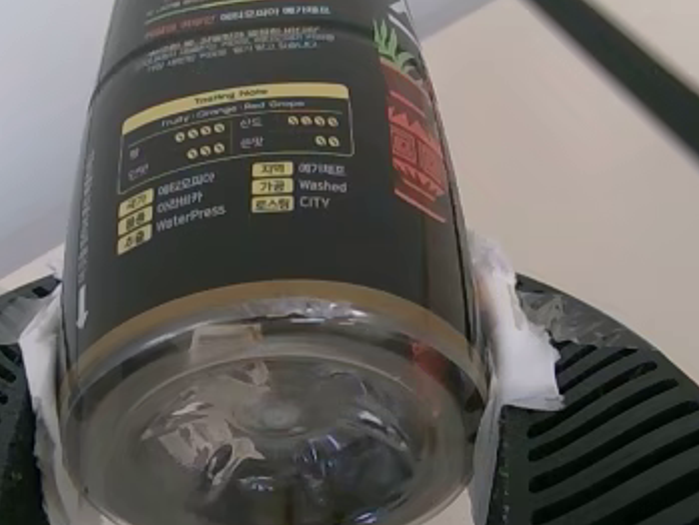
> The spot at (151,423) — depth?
I'd estimate 9.5 centimetres.
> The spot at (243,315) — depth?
I'd estimate 8.6 centimetres.
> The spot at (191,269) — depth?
I'd estimate 9.0 centimetres.
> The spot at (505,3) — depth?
I'd estimate 33.5 centimetres.
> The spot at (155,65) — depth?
I'd estimate 11.1 centimetres.
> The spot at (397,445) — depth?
I'd estimate 10.0 centimetres.
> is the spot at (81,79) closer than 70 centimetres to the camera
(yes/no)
Yes
